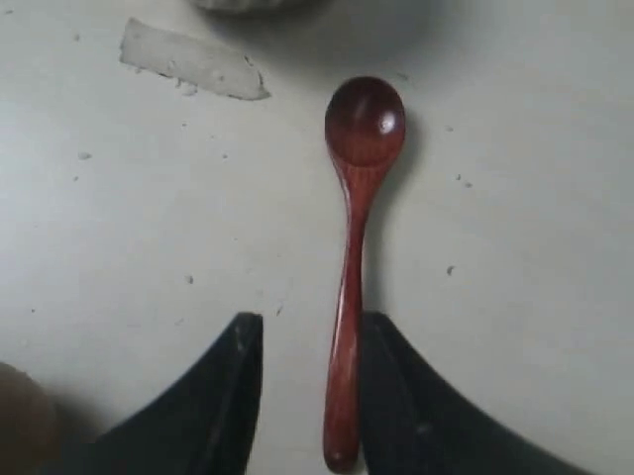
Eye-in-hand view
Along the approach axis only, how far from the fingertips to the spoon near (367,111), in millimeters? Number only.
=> 145
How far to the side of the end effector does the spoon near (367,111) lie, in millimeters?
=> right 28
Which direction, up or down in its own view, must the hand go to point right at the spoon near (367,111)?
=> up
